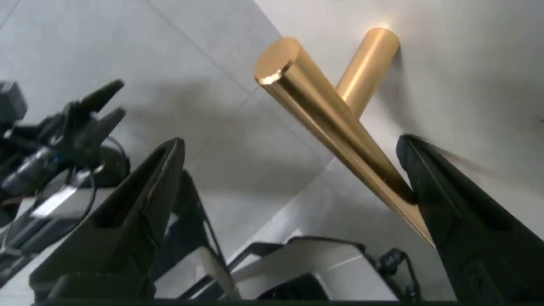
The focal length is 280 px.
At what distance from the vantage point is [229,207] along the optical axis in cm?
88.4

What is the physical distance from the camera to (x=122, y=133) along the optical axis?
0.617 metres

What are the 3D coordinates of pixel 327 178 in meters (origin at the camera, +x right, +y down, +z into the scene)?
(0.179, 0.087, 0.894)

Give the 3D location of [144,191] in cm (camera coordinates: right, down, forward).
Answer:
(-4.1, 1.3, 9.0)

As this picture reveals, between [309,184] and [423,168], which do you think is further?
[309,184]

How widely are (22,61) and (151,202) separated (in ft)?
1.892

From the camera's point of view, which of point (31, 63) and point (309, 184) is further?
point (309, 184)

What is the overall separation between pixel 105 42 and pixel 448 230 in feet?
1.885

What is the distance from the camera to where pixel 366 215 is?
75.6 cm

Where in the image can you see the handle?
(327, 107)

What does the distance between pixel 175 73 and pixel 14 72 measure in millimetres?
268

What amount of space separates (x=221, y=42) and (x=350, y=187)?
0.540m

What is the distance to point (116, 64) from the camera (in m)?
0.516

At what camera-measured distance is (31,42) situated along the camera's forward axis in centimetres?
46.1

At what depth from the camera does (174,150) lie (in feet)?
0.363

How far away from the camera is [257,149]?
758mm

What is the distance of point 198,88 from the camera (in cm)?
59.2

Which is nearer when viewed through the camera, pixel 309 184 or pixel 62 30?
pixel 62 30
